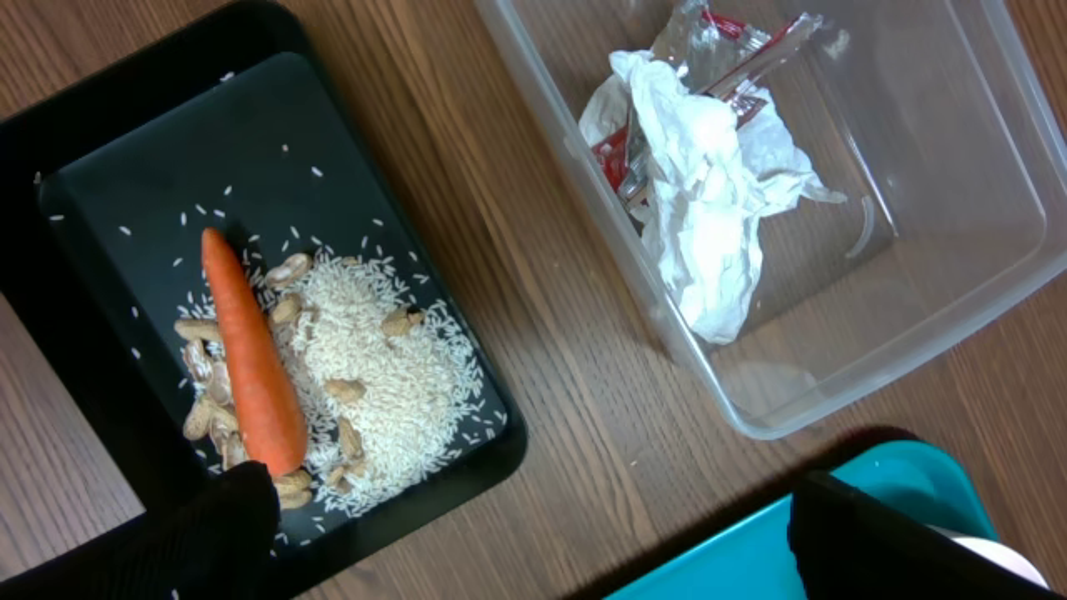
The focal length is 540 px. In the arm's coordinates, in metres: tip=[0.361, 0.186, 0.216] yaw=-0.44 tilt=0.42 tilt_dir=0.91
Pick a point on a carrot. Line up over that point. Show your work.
Carrot: at (264, 397)
Spot straight below the gripper: (496, 343)
Offset right in the image ≈ -0.122 m
Offset up in the image ≈ -0.025 m
Image right, in the arm's axes = (cos(yaw), sin(yaw)) = (cos(-0.44), sin(-0.44)) = (0.905, -0.426)
Image up, in the arm's axes = (-sin(yaw), cos(yaw)) = (0.426, 0.905)
Move = offset right · image right + offset up · image up = -0.122 · (0.905, -0.426) + (-0.025) · (0.426, 0.905) = (-0.121, 0.029) m
Goal = tip + move = (0.361, 0.186) + (-0.121, 0.029) = (0.240, 0.215) m
Length of the move = √((-0.121)² + 0.029²) = 0.124 m
Lined up already (within 0.02 m)? 0.124 ≥ 0.02, so no
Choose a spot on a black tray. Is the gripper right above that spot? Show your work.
Black tray: at (169, 130)
Spot straight below the gripper: (496, 343)
Offset right in the image ≈ -0.179 m
Offset up in the image ≈ 0.117 m
Image right, in the arm's axes = (cos(yaw), sin(yaw)) = (cos(-0.44), sin(-0.44)) = (0.905, -0.426)
Image up, in the arm's axes = (-sin(yaw), cos(yaw)) = (0.426, 0.905)
Move = offset right · image right + offset up · image up = -0.179 · (0.905, -0.426) + 0.117 · (0.426, 0.905) = (-0.112, 0.182) m
Goal = tip + move = (0.361, 0.186) + (-0.112, 0.182) = (0.249, 0.368) m
Length of the move = √((-0.112)² + 0.182²) = 0.214 m
Lined up (within 0.02 m)? 0.214 ≥ 0.02, so no
